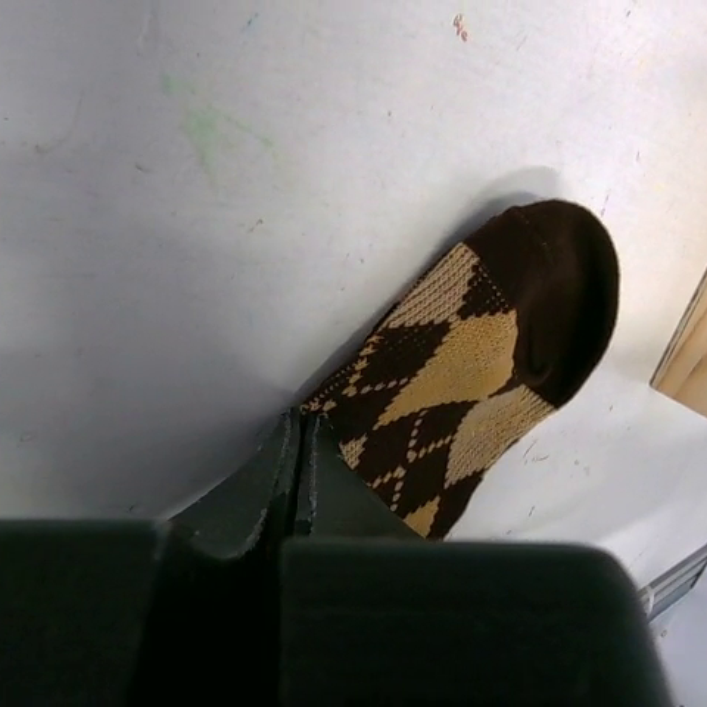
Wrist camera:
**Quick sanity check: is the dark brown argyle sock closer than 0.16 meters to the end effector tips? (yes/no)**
Yes

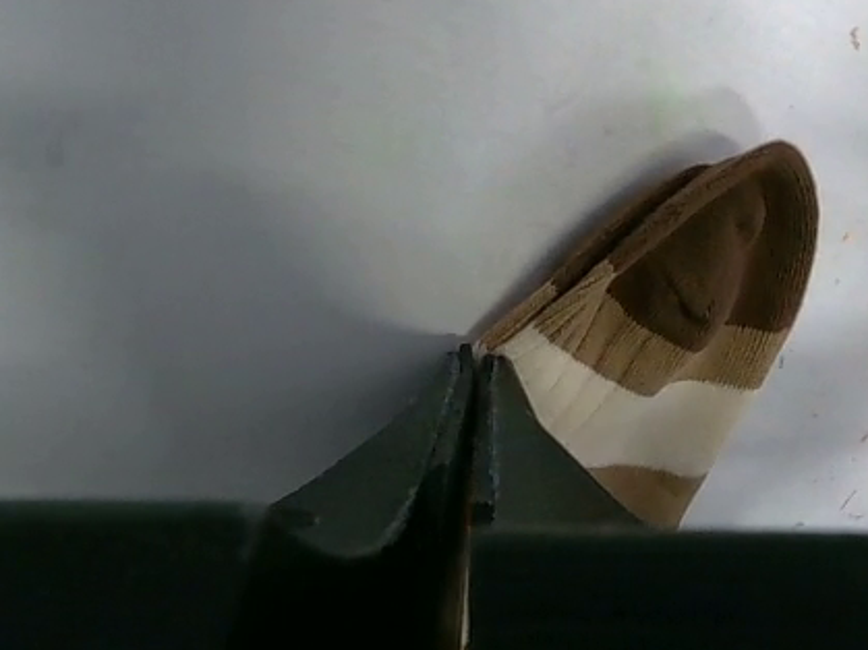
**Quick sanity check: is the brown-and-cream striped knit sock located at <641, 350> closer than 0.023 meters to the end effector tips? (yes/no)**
No

